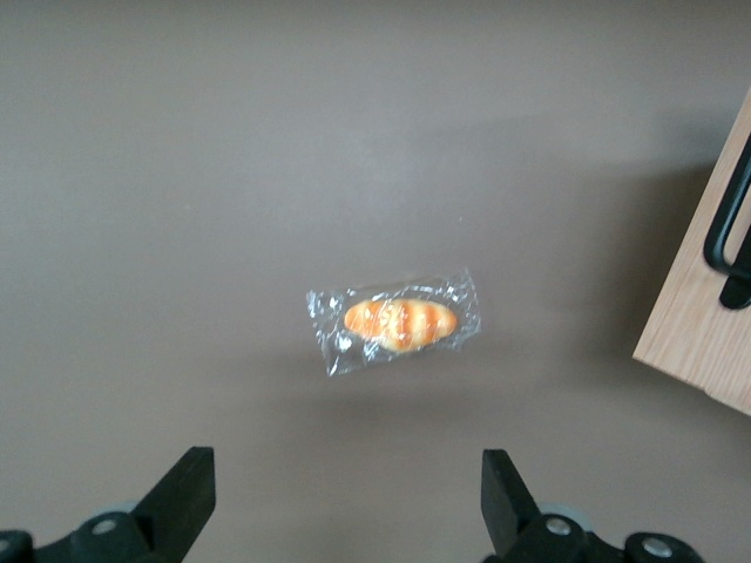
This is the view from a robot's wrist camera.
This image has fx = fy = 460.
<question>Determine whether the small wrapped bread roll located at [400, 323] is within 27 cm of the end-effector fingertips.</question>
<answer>no</answer>
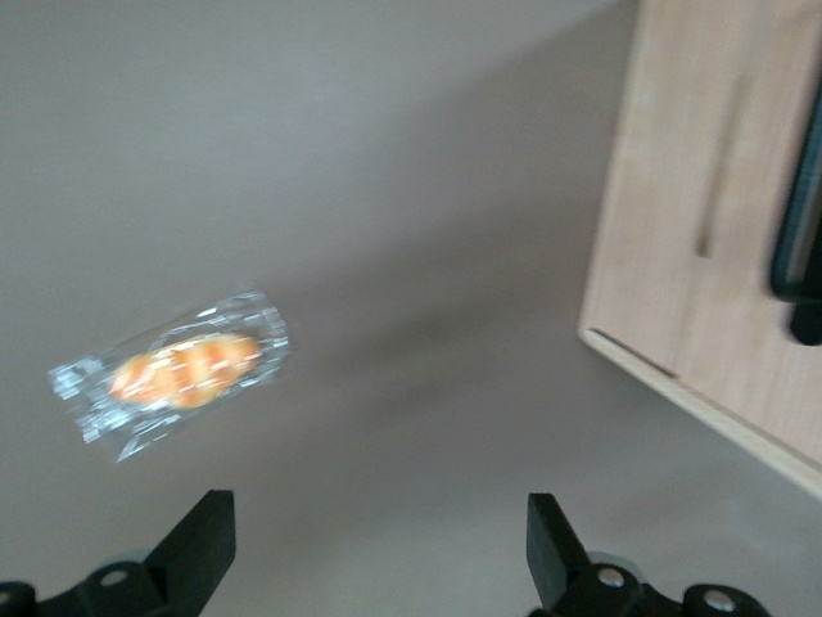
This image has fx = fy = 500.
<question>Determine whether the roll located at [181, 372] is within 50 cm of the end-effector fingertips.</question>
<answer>yes</answer>
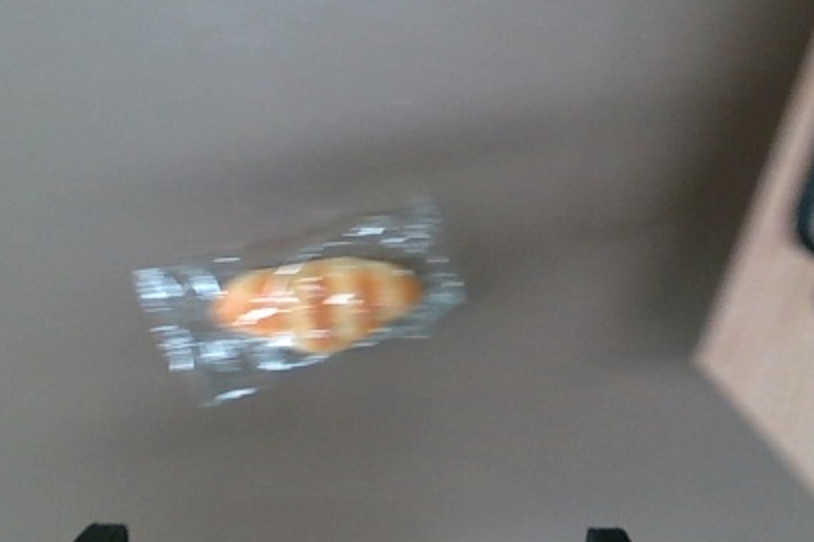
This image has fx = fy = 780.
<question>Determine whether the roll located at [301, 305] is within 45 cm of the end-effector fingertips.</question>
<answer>yes</answer>
